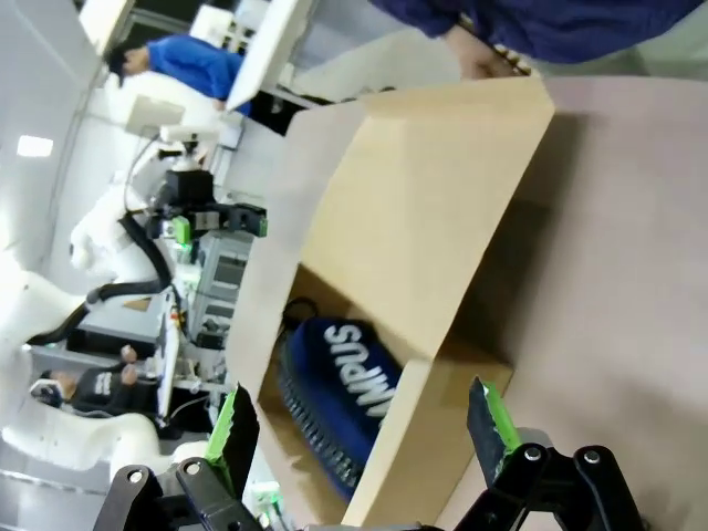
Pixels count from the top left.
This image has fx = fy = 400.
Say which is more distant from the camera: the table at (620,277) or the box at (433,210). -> the box
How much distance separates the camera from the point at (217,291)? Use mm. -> 2111 millimetres
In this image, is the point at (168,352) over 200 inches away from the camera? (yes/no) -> no
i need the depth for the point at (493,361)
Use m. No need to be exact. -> 0.28 metres
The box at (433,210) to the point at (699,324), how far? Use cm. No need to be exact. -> 19 centimetres
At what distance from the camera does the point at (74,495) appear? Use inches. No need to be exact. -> 97 inches
